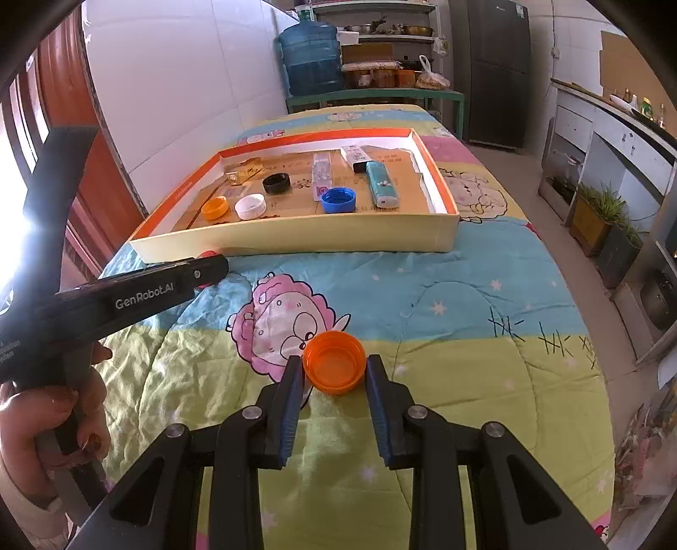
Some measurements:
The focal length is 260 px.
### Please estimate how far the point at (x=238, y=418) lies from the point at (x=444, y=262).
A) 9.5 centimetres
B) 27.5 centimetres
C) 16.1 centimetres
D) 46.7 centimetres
C)

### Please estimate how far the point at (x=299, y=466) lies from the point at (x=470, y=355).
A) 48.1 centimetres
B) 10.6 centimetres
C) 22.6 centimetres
B)

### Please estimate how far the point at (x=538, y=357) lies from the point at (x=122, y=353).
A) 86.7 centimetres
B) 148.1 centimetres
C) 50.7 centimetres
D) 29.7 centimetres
D)

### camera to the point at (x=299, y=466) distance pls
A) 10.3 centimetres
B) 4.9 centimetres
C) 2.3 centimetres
A)

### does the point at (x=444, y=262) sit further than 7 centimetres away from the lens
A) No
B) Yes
B)

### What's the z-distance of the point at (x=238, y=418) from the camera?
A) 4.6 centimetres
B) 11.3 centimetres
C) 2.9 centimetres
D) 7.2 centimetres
D)

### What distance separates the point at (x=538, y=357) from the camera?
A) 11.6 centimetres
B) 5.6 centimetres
A)

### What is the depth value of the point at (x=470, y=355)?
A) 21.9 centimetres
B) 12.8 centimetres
B)

